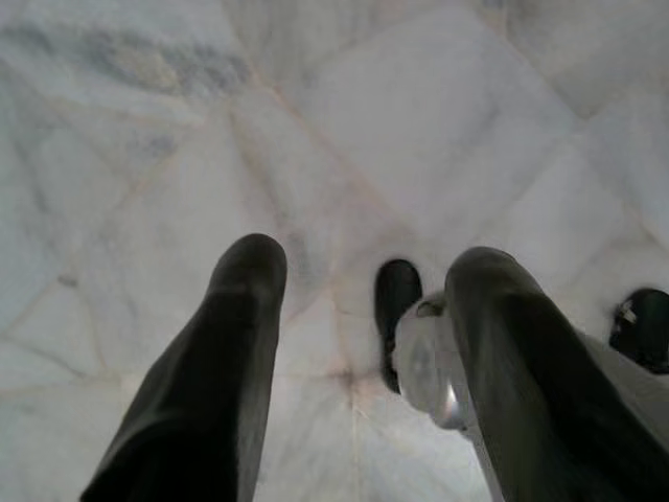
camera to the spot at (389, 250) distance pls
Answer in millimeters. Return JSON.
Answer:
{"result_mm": 634}
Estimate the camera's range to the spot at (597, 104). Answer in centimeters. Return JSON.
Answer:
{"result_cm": 61.2}
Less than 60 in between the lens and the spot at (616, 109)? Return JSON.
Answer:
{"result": true}
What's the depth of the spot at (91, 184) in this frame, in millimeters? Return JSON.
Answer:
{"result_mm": 655}
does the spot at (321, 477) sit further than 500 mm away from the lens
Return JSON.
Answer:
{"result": true}
